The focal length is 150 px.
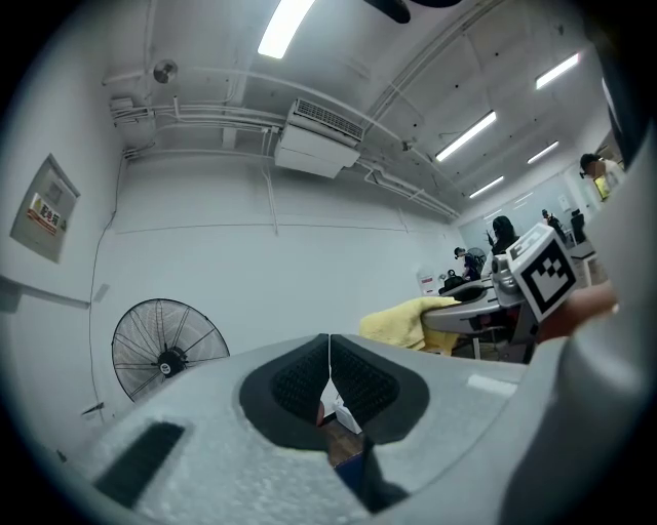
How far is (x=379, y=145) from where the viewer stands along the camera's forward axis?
7.919 ft

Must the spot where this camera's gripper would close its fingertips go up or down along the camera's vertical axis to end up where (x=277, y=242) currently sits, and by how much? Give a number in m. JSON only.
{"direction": "up", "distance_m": 0.202}

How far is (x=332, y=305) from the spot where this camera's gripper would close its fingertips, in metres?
1.541

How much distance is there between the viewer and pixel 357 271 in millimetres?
1922

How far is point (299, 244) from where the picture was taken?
1.623 meters

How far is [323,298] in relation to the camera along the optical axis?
1.558 metres

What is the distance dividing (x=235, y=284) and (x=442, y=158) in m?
3.207

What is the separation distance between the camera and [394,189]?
243.0cm

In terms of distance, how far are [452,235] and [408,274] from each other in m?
4.142

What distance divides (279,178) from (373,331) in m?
2.027

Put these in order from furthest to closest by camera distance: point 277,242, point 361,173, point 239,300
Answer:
point 361,173 → point 277,242 → point 239,300

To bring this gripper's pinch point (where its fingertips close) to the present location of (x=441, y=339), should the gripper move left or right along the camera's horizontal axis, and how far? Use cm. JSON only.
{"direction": "right", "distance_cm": 14.3}

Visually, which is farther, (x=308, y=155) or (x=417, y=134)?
(x=417, y=134)

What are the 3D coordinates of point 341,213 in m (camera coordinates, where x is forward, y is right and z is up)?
(2.109, 0.179, 0.609)

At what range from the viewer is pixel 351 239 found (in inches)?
80.62

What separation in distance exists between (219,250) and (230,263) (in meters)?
0.152

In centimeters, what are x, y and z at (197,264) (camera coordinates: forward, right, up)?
(106.1, -108.6, -5.7)

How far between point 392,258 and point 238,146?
8.874 ft

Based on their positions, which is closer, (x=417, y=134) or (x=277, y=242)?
(x=277, y=242)

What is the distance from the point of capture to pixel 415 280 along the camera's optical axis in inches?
100.29

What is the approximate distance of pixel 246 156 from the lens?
1571 mm

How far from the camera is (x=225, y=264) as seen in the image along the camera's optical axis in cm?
118.6

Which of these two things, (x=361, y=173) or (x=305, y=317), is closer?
(x=305, y=317)

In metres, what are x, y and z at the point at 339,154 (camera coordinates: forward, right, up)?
(1.655, 0.129, 1.238)

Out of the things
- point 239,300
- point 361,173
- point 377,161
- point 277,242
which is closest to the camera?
point 239,300

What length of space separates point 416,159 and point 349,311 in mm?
3494

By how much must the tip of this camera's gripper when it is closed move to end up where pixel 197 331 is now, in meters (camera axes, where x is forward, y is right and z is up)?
(0.581, -0.770, -0.383)
